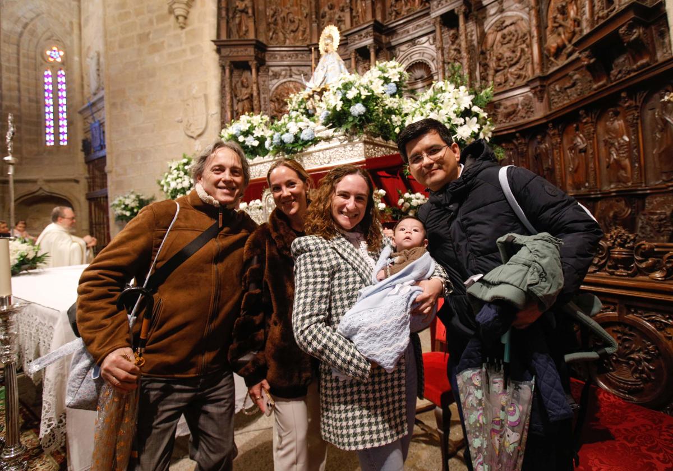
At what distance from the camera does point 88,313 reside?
1.35 m

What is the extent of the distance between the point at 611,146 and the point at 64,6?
1919 centimetres

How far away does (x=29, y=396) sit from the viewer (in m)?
3.49

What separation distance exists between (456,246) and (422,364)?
616mm

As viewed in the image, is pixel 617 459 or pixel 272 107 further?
pixel 272 107

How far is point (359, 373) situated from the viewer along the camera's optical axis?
1194mm

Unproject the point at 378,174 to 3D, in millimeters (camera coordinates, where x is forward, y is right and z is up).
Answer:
(3223, 407, 593)

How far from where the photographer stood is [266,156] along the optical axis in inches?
148

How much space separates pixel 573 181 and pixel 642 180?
3.55 feet

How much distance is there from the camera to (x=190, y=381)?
1.53m

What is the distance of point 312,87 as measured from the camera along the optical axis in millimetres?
4555

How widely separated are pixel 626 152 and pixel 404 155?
4.67 meters

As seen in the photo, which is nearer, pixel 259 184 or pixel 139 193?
pixel 259 184

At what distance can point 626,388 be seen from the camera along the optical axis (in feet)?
6.26

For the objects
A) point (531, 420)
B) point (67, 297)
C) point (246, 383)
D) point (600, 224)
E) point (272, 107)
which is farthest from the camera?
point (272, 107)

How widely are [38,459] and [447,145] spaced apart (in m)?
3.53

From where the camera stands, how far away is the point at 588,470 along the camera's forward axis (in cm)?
136

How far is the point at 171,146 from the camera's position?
864 centimetres

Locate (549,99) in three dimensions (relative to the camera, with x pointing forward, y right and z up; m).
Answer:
(5.83, 3.75, 2.40)

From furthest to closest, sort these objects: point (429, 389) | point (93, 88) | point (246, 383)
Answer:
1. point (93, 88)
2. point (429, 389)
3. point (246, 383)

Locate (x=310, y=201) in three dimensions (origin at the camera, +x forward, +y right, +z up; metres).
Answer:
(1.80, -0.14, 0.19)

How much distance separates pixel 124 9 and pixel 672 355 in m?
12.6

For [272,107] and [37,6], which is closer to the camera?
[272,107]
